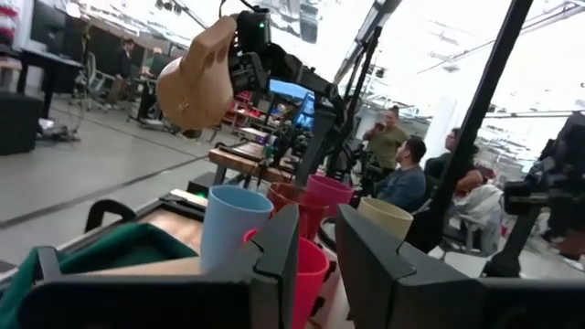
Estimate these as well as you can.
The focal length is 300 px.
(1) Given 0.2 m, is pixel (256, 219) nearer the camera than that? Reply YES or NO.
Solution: NO.
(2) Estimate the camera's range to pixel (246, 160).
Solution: 2.02 m.
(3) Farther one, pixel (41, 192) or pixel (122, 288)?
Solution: Pixel (41, 192).
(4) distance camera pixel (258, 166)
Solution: 1.96 m.
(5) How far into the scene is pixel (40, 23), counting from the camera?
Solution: 3.53 m.
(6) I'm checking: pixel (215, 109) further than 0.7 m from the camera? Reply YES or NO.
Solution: NO.
